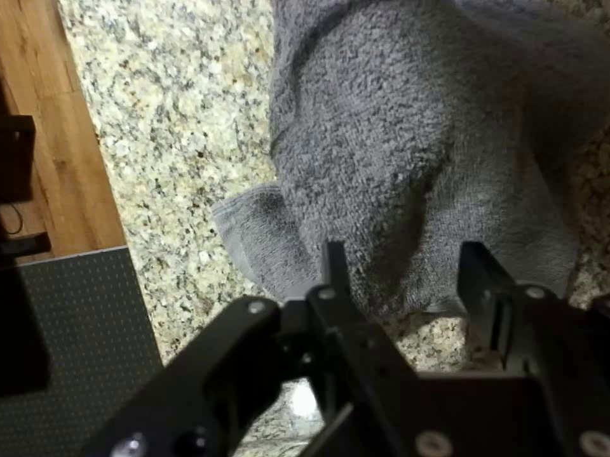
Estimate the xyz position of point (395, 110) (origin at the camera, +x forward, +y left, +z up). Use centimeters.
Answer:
(21.3, -4.2, 5.4)

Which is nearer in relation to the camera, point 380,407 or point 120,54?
point 380,407

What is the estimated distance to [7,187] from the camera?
1348 millimetres

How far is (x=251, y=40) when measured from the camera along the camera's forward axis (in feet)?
1.11

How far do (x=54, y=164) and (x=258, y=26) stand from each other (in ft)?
3.87

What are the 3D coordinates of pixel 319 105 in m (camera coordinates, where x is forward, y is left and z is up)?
(0.222, -0.007, 0.059)

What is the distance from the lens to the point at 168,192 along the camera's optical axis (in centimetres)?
37.4

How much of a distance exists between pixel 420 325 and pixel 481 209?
5.95 inches

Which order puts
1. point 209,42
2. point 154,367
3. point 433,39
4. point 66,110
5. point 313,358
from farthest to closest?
point 154,367, point 66,110, point 209,42, point 433,39, point 313,358

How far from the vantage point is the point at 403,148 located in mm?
217

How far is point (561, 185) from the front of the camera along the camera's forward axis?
12.38 inches

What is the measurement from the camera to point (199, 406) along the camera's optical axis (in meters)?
0.09

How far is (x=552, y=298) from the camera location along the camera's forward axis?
12.3 cm

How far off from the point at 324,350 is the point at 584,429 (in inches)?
2.02

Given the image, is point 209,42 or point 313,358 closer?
point 313,358

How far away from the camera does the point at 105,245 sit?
53.18 inches

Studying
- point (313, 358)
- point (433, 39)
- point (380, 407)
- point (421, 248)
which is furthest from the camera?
point (421, 248)

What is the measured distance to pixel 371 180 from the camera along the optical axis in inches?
8.75

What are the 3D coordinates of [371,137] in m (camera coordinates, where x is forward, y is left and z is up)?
(0.218, -0.031, 0.043)

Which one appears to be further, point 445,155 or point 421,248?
point 421,248

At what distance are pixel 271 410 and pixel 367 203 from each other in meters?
0.21

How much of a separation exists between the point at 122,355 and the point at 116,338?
0.183 feet

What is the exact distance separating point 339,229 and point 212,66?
7.41 inches
